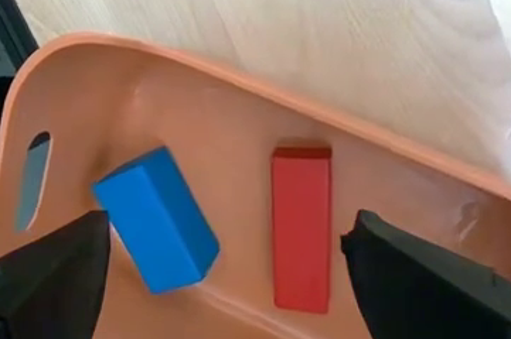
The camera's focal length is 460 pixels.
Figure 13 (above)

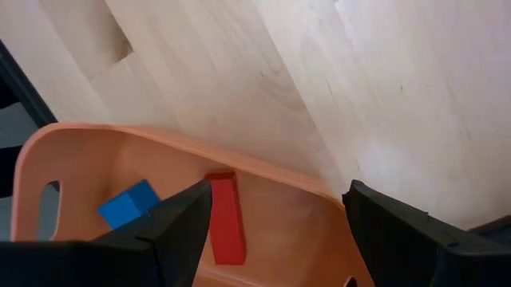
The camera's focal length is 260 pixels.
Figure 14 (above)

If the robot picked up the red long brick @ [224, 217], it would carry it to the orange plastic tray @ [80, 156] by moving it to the left in the frame.
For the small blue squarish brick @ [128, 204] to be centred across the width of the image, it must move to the right.
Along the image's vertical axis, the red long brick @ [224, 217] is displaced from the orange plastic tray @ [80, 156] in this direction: down.
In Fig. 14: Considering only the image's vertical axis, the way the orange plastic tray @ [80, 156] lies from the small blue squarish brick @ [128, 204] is up.
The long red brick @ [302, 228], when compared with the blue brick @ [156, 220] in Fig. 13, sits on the right.
